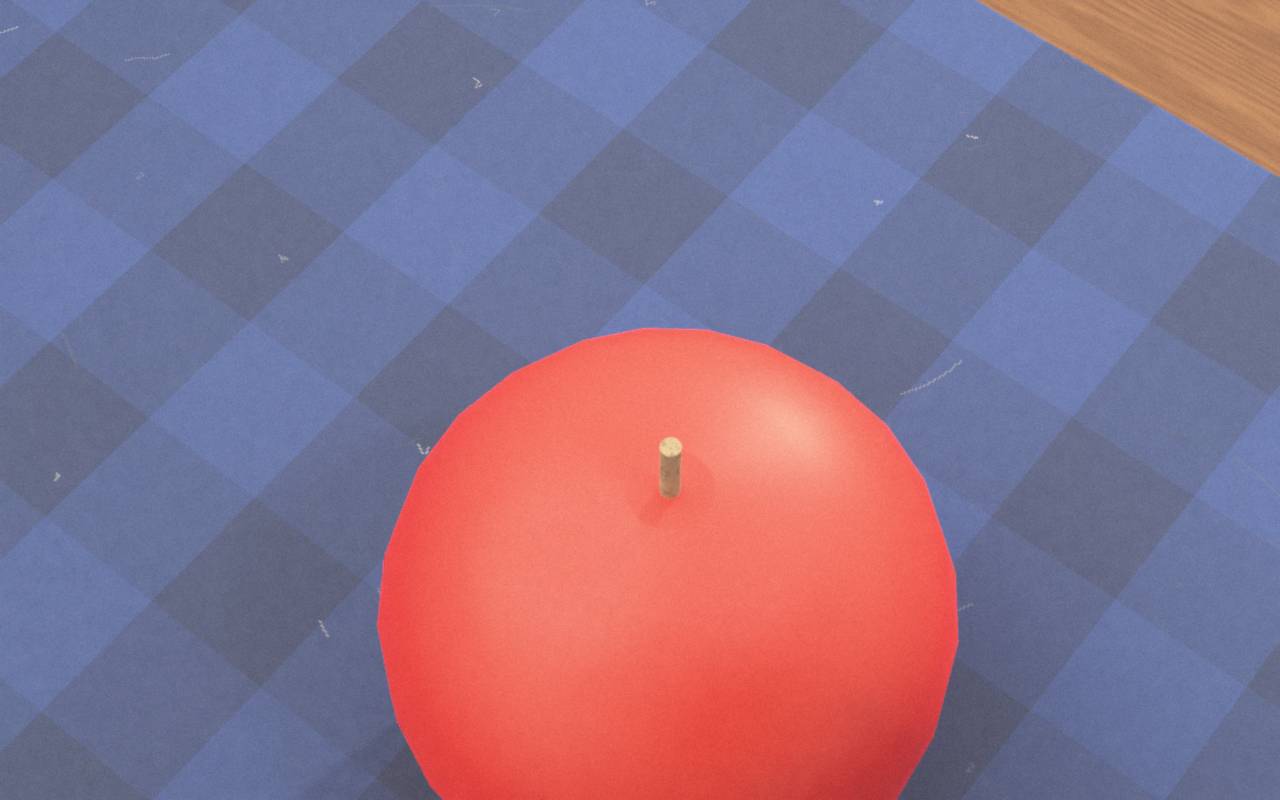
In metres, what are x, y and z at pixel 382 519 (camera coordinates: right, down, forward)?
(-0.039, 0.018, 0.346)

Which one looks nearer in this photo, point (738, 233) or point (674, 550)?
point (674, 550)

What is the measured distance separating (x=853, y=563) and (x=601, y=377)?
39mm

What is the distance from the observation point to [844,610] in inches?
10.62

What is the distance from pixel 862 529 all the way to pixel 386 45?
15.6cm

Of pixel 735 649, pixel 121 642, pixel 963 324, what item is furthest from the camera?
pixel 963 324

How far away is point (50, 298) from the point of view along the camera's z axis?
36.6 cm

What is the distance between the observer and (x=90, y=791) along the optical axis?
0.324 m

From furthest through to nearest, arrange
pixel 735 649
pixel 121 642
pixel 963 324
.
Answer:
pixel 963 324
pixel 121 642
pixel 735 649

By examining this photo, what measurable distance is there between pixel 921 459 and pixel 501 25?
0.107 metres

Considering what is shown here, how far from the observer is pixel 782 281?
367 mm

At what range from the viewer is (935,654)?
282mm

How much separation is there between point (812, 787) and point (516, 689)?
0.121 feet

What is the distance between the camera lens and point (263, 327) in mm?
363

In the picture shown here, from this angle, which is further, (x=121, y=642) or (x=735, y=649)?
(x=121, y=642)

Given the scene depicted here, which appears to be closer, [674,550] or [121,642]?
[674,550]

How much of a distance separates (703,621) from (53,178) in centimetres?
16.5

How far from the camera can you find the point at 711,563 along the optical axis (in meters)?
0.267

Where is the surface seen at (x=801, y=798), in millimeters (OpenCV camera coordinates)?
(19, 47, 272)

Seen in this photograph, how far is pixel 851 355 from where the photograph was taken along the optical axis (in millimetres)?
360

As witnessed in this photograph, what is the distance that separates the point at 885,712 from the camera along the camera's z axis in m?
0.275

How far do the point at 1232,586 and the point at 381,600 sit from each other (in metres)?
0.129

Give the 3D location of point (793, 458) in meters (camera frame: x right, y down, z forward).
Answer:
(0.018, 0.007, 0.275)
